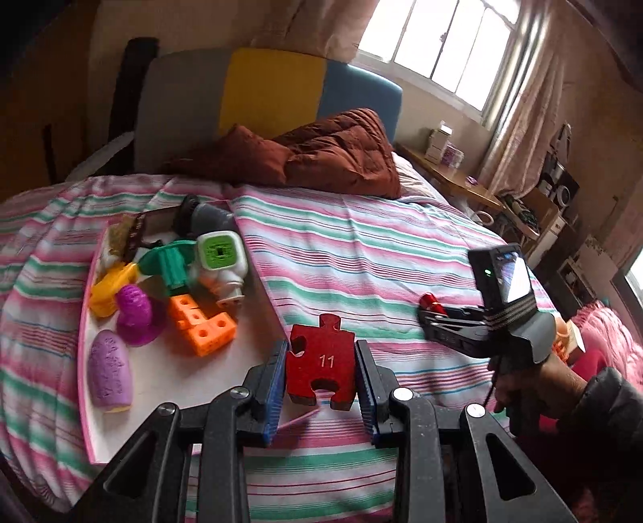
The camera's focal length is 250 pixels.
The real-world distance between the surface at 153,150 and the surface at 377,132 is approximately 86.6 cm.
As for the surface at 337,430 and the surface at 377,132, the farther away is the surface at 377,132.
The surface at 355,390 and the surface at 181,346 sit about 17.3 cm from each other.
In the real scene, the surface at 156,389 and the surface at 296,308 are separated by 16.0 cm, point to point.
The range from the camera to the surface at 296,308 is 25.4 cm.
The distance from the camera to the surface at 355,390 is 10.1 cm.
The surface at 181,346 sits deeper in the scene than the surface at 156,389, by 3.5 cm.
